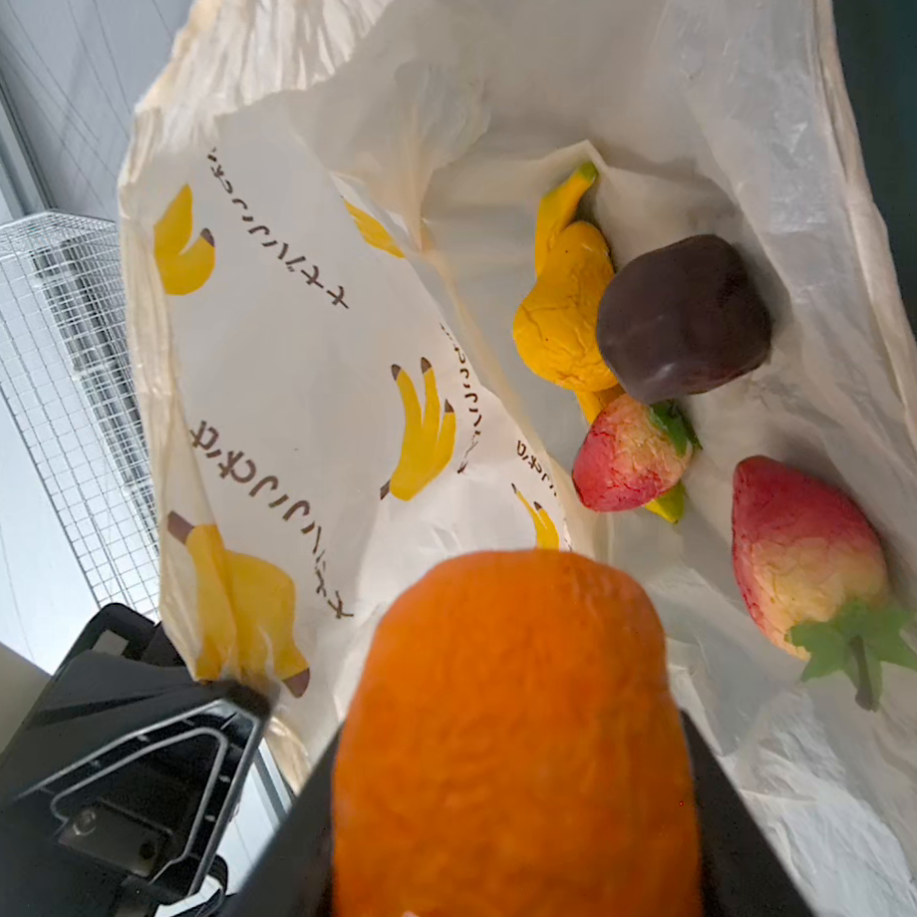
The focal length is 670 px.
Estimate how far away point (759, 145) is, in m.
0.20
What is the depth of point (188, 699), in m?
0.19
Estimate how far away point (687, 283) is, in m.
0.24
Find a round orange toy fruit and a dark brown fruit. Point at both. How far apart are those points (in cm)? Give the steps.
Round orange toy fruit: at (513, 794), depth ≈ 6.8 cm
Dark brown fruit: at (679, 317), depth ≈ 23.6 cm
Difference in the image plane ≈ 8.2 cm
Depth difference = 23.6 - 6.8 = 16.8 cm
Distance = √(difference in the image plane² + depth difference²) = √(8.2² + 16.8²) = 18.7 cm
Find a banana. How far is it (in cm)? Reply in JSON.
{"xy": [187, 258], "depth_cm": 17.9}
